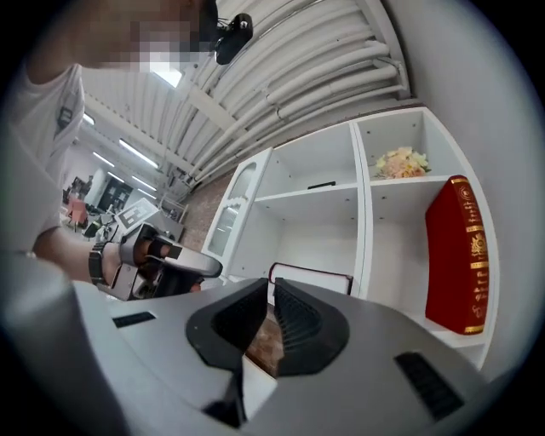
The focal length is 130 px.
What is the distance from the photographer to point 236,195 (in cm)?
67.1

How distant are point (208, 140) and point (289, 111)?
1.749m

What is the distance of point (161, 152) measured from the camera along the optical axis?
7.514ft

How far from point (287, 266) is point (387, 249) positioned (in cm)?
37.7

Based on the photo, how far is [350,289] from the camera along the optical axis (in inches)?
7.90

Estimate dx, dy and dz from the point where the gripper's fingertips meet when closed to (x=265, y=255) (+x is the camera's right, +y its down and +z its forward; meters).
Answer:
(-0.027, 0.124, 0.476)

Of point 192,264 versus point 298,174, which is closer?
point 192,264

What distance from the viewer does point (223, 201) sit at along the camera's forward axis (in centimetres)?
71.6

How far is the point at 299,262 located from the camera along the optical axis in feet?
1.806

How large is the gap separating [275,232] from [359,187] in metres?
0.443

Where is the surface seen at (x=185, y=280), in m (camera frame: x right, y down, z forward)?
(-0.109, 0.080, 0.134)

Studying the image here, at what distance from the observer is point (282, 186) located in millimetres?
698

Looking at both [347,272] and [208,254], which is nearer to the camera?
[347,272]

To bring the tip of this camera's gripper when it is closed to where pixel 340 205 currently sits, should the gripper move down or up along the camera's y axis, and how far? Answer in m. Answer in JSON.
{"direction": "up", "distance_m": 0.089}

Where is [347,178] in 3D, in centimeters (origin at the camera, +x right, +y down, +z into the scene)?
(36.5, -18.7, 56.1)

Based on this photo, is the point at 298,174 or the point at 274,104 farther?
the point at 274,104

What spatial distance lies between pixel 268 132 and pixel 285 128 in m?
0.224

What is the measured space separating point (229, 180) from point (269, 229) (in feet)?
4.877

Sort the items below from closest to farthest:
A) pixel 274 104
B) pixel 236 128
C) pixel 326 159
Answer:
pixel 326 159
pixel 274 104
pixel 236 128

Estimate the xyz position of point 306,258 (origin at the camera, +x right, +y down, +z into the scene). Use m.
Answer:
(0.149, 0.181, 0.537)

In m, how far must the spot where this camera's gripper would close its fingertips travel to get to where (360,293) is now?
0.207

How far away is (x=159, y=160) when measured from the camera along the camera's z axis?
2565 millimetres

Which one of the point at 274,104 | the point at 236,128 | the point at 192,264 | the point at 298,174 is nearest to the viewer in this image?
the point at 192,264

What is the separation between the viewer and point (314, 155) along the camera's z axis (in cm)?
59.7

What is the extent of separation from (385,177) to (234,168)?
1993mm

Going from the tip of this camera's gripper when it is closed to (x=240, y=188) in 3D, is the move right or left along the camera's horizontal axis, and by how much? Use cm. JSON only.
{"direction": "left", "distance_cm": 16.5}

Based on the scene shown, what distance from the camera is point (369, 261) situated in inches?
8.08
